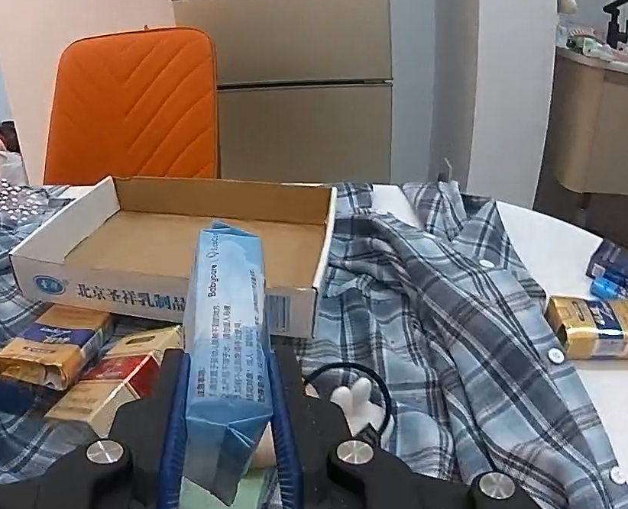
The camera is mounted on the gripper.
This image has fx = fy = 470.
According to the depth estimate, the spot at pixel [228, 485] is 10.8 cm from the camera.
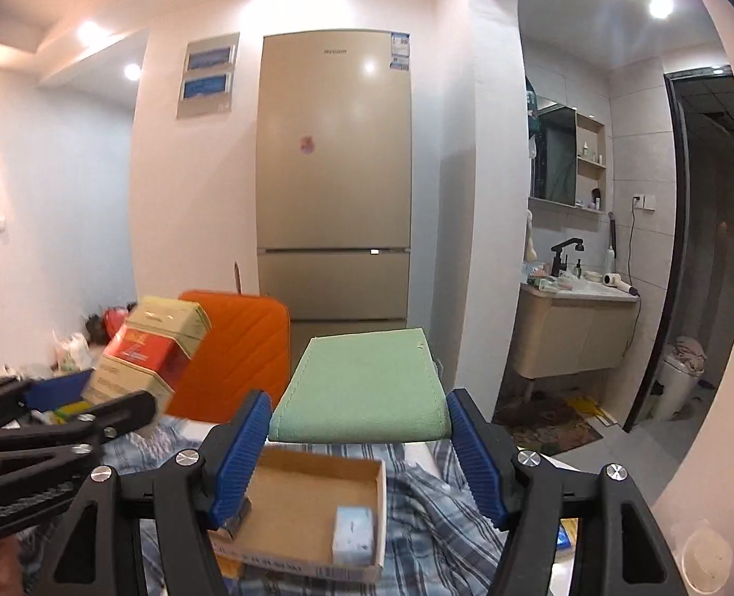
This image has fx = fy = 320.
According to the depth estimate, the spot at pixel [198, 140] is 134.8 cm from the camera.
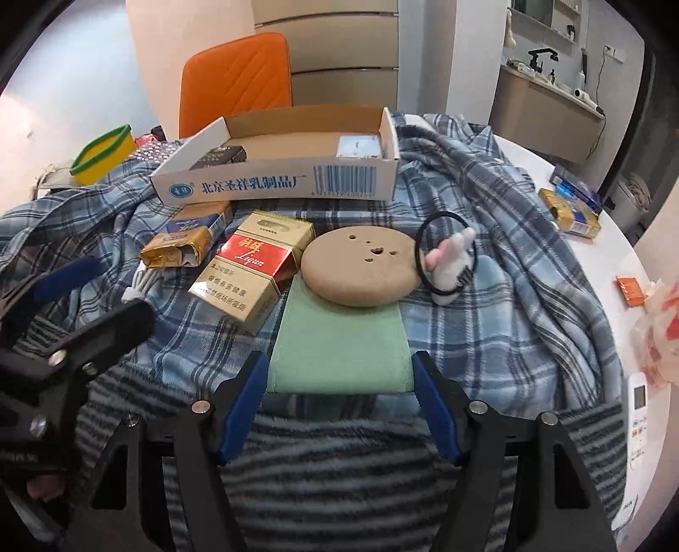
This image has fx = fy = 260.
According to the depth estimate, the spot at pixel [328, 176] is 19.4 cm from the camera.
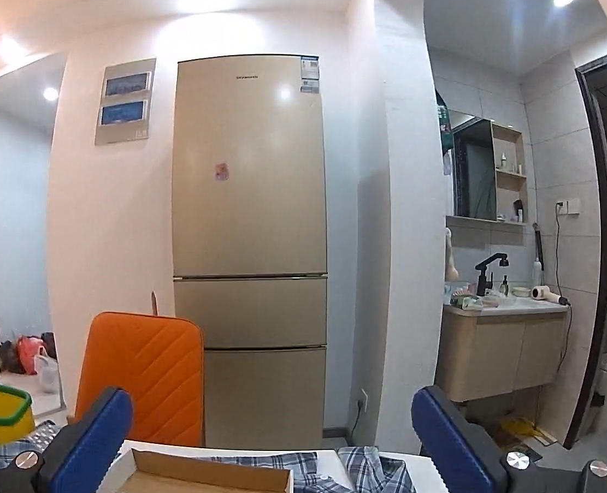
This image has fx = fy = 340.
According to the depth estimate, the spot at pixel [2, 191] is 216.0 cm from the camera.
